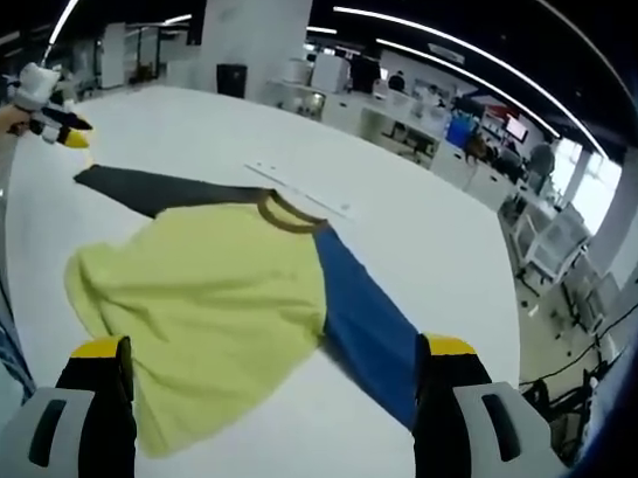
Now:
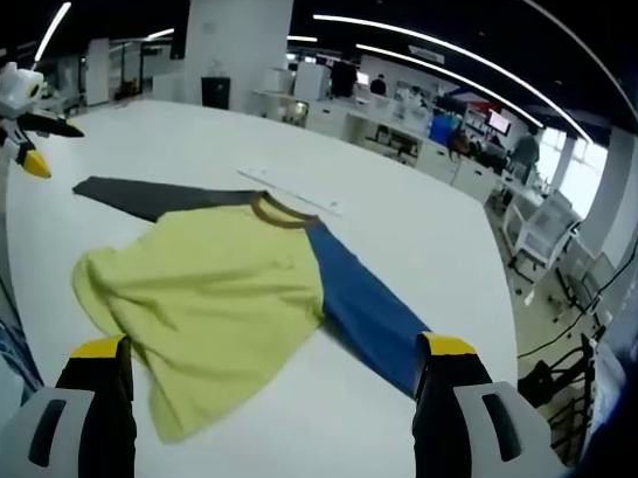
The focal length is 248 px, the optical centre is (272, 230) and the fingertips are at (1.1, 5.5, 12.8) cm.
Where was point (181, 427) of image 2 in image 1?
[166, 444]
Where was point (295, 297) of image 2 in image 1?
[295, 312]
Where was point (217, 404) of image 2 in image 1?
[205, 423]
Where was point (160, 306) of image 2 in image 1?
[152, 314]
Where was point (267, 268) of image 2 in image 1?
[268, 277]
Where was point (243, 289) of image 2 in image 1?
[241, 300]
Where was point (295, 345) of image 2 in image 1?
[291, 366]
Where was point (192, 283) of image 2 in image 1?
[187, 290]
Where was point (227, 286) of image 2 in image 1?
[224, 296]
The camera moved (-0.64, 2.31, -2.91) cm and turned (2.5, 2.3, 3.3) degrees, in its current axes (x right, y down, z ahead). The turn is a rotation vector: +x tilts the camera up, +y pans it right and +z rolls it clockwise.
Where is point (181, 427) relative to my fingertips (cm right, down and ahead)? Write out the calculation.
Match in image 1: (166, 444)
Lens distortion: too large to triangulate
Estimated depth: about 16.6 cm
Right of the camera: about -8.6 cm
Down from the camera: about 18.6 cm
Offset = (right, down, depth) - fingertips = (-8.6, 18.6, 16.6) - (1.1, 5.5, 12.8) = (-9.7, 13.1, 3.8) cm
Would closing now pinch that exact spot? no
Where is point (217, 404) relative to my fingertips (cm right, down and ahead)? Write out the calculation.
Match in image 1: (205, 423)
Lens distortion: too large to triangulate
Estimated depth: about 19.3 cm
Right of the camera: about -5.3 cm
Down from the camera: about 17.0 cm
Offset = (right, down, depth) - fingertips = (-5.3, 17.0, 19.3) - (1.1, 5.5, 12.8) = (-6.4, 11.5, 6.5) cm
Would closing now pinch that exact spot? no
